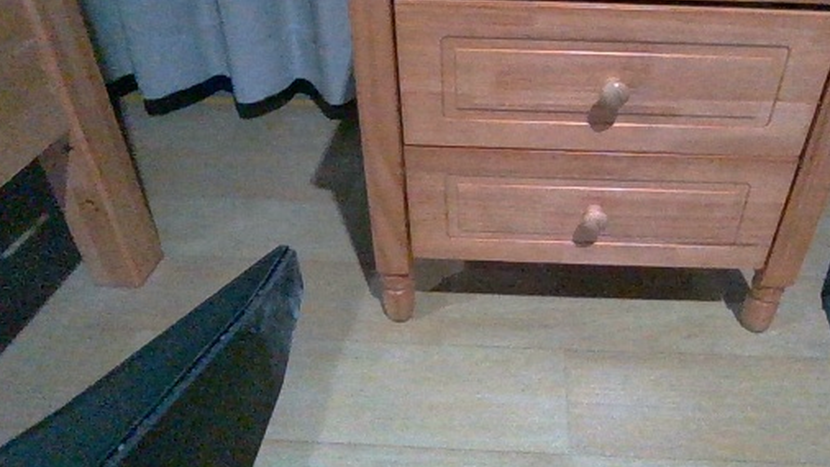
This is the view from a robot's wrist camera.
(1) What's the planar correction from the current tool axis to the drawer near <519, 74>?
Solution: 0.007 m to the right, then 0.156 m down
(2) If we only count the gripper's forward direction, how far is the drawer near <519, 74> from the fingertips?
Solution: 0.419 m
